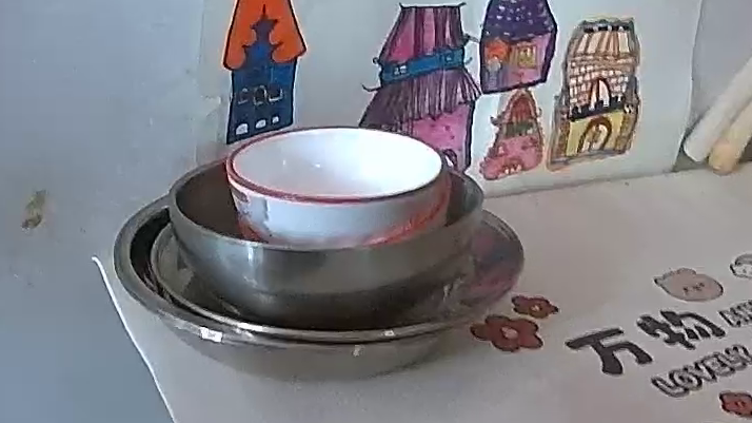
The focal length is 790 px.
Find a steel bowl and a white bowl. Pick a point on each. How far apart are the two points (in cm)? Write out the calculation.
Steel bowl: pixel (296, 287), depth ≈ 27.7 cm
White bowl: pixel (337, 206), depth ≈ 28.2 cm
Difference across the image ≈ 3.2 cm
Depth difference = 28.2 - 27.7 = 0.5 cm
Straight-line distance = √(difference across the image² + depth difference²) = √(3.2² + 0.5²) = 3.2 cm
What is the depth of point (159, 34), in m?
0.353
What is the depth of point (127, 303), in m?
0.333
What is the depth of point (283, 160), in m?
0.331
